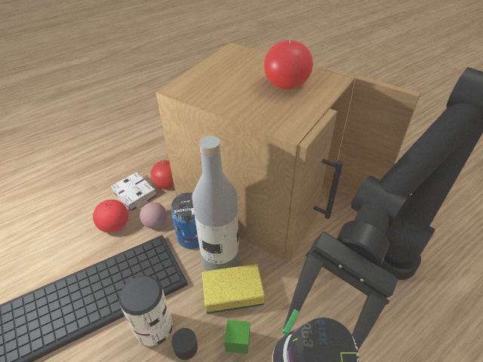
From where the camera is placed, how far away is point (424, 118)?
1.095 meters

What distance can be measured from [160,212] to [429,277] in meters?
0.550

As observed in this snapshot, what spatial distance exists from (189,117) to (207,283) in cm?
29.9

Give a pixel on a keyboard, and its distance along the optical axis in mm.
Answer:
[81, 302], 678 mm

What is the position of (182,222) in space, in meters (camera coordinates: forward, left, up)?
(0.714, 0.113, -0.080)

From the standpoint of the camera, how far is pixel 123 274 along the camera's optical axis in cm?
71.7

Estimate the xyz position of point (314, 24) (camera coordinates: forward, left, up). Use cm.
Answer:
(158.9, -30.8, 66.3)

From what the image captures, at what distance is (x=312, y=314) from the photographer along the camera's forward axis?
67.3 centimetres

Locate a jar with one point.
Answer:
(185, 221)

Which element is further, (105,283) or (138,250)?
(138,250)

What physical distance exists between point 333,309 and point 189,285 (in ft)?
0.889

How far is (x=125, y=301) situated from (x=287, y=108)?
1.297 feet

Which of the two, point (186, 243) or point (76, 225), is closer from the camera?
point (186, 243)

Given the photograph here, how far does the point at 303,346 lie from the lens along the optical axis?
0.412m

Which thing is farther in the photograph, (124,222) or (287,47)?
(124,222)

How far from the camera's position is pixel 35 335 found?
635 mm

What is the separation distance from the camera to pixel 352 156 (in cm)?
79.5

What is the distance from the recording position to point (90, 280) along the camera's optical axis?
0.710 m

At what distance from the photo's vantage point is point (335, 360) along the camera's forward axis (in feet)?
1.346
